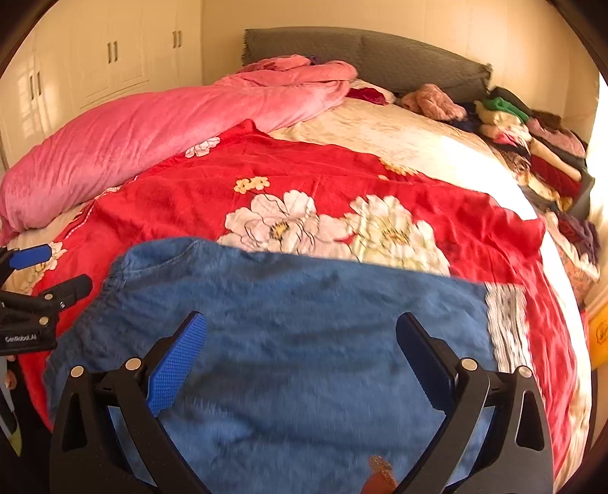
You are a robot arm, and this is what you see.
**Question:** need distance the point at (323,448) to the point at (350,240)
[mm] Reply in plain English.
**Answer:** Measured point to point, the point at (323,448) and the point at (350,240) are 216 millimetres apart.

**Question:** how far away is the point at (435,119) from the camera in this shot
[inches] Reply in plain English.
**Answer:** The distance from the camera to the point at (435,119) is 43.3 inches.

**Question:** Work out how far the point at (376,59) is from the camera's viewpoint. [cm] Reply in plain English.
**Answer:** The depth of the point at (376,59) is 127.5 centimetres.

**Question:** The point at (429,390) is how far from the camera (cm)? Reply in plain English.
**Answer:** The z-distance from the camera to the point at (429,390) is 6.8 centimetres.

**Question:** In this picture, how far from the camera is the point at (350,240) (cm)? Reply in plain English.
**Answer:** The point at (350,240) is at a depth of 26.8 centimetres.

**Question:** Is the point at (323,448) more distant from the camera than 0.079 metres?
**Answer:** Yes.

